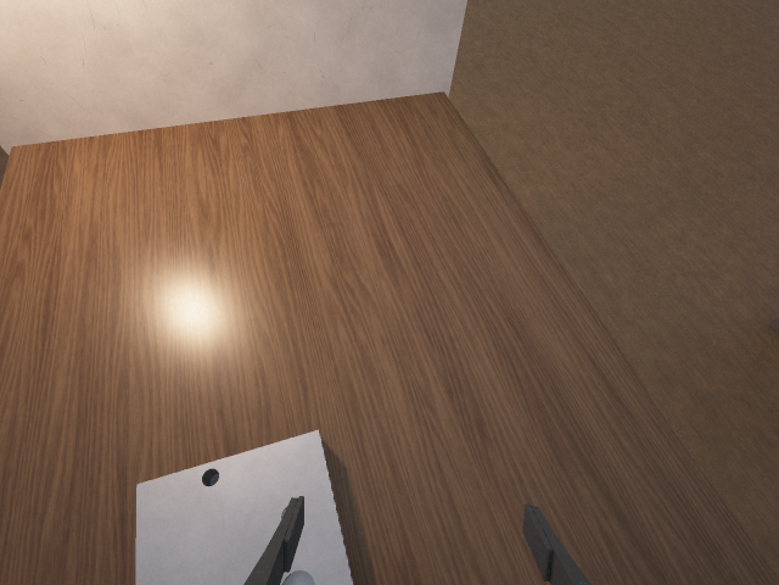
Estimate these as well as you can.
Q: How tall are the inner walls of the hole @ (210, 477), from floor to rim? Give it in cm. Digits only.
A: 2.2
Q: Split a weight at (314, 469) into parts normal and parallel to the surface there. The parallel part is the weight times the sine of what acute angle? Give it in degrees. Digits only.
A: 0
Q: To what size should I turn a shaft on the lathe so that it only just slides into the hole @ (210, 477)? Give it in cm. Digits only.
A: 1.4
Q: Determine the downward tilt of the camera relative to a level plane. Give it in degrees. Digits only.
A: 56
